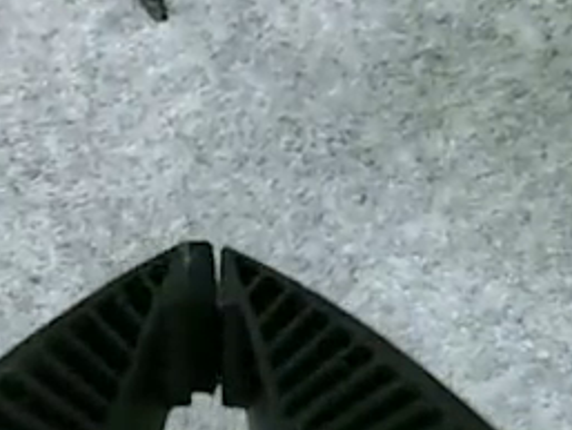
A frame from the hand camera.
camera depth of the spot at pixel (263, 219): 17.9 cm
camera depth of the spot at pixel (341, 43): 16.1 cm
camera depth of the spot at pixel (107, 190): 17.5 cm
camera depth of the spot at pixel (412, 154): 17.3 cm
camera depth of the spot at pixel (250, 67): 16.3 cm
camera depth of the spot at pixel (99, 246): 18.1 cm
